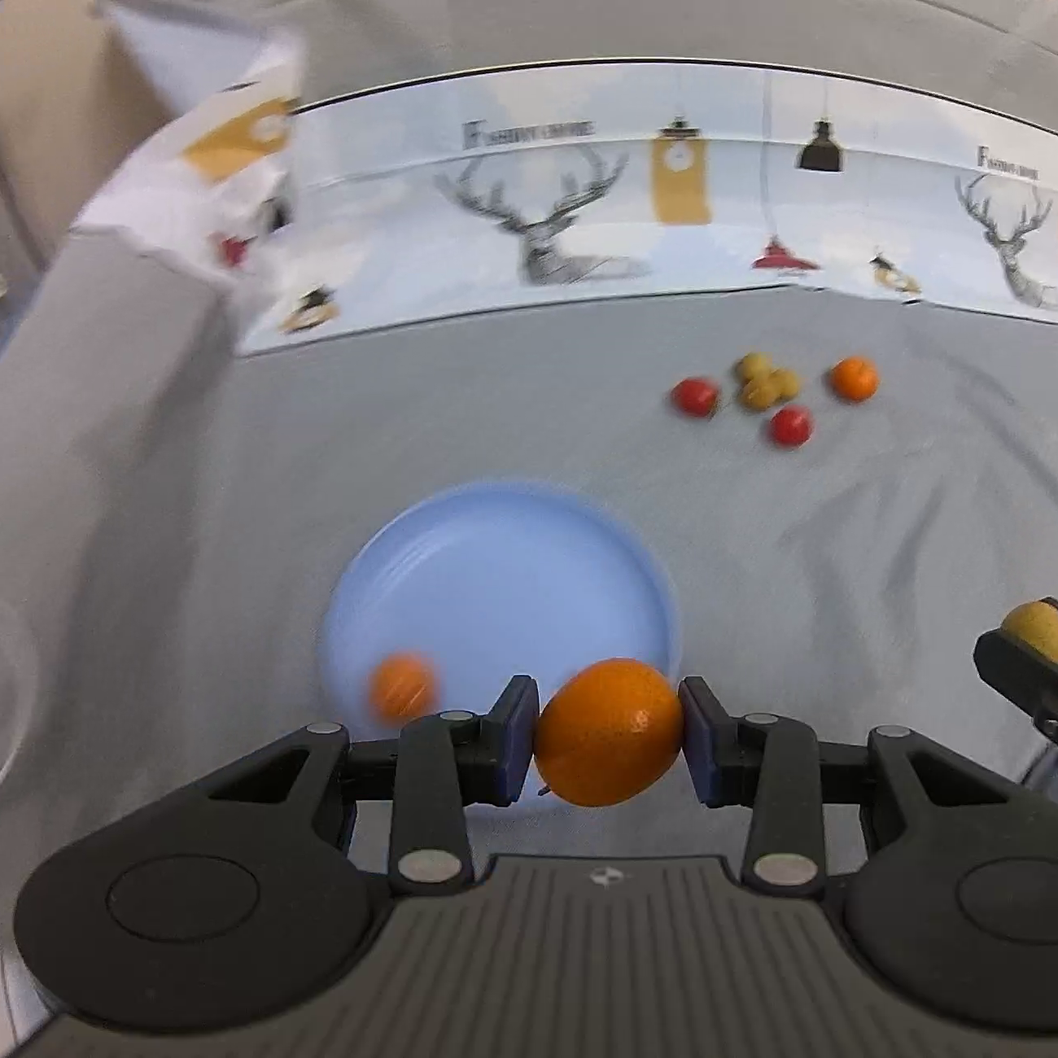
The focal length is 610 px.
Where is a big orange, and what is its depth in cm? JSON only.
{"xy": [609, 732], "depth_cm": 12.2}
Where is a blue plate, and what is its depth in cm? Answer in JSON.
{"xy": [499, 587], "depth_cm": 34.7}
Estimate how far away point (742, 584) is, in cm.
36.5
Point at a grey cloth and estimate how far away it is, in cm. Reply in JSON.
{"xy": [913, 570], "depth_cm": 37.3}
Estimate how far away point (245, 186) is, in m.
0.402
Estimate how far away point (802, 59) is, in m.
0.449
